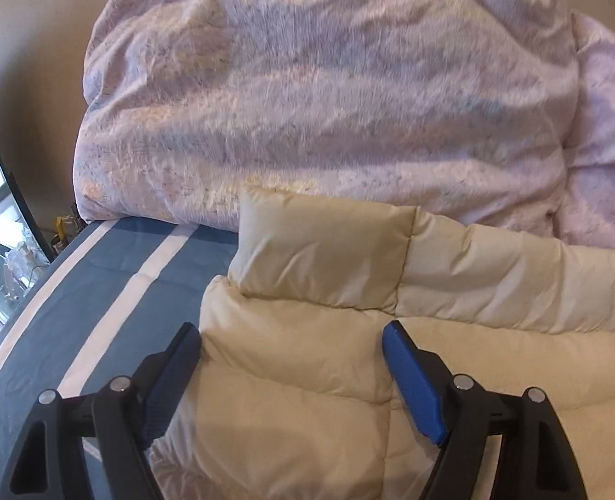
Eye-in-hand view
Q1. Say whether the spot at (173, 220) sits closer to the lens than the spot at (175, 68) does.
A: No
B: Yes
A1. A

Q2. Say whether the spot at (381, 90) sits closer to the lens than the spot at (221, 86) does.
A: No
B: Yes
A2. B

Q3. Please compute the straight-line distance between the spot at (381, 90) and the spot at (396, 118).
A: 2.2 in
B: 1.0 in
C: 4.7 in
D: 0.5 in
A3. B

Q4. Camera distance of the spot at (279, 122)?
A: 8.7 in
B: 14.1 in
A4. A

